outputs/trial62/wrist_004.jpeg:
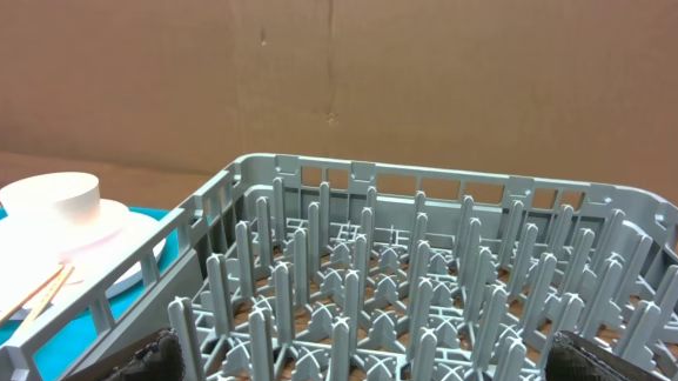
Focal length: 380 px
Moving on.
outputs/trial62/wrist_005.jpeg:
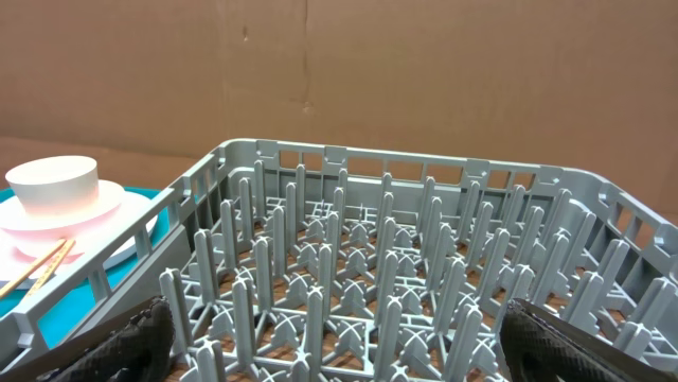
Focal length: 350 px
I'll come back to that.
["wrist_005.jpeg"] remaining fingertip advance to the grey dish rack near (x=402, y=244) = 305 millimetres
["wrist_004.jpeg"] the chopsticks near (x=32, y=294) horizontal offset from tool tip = 284 millimetres left
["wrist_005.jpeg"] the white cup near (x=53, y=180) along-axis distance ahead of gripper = 243 millimetres
